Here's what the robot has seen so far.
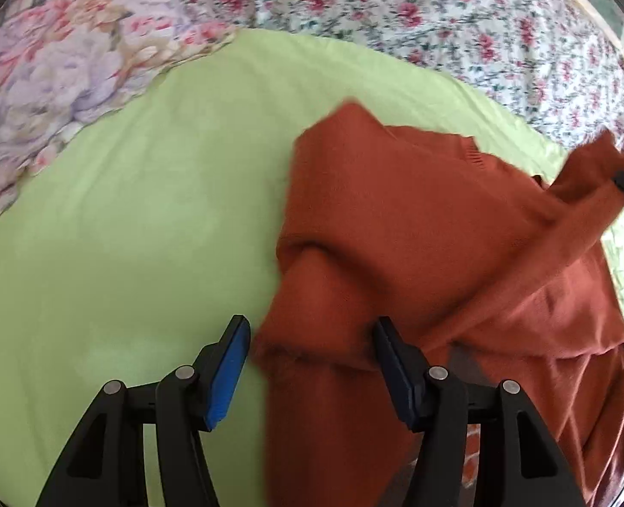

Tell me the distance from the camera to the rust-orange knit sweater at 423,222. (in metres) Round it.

0.14 m

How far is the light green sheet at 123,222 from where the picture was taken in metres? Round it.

0.16 m

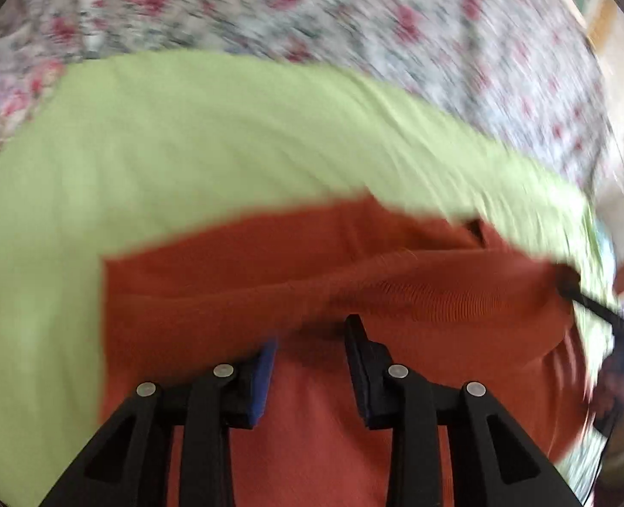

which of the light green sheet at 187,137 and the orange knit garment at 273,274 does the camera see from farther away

the light green sheet

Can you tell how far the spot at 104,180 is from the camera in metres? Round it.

0.15 m

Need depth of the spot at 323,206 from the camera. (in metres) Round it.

0.18 m

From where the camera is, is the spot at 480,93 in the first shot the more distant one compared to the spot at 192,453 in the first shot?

yes

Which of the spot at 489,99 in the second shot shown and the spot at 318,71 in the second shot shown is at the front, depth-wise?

the spot at 318,71 in the second shot shown

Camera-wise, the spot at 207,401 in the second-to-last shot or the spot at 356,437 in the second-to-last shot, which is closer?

the spot at 207,401 in the second-to-last shot

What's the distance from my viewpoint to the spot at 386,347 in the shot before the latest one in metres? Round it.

0.10 m

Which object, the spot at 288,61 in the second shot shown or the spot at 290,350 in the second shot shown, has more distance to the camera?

the spot at 288,61 in the second shot shown

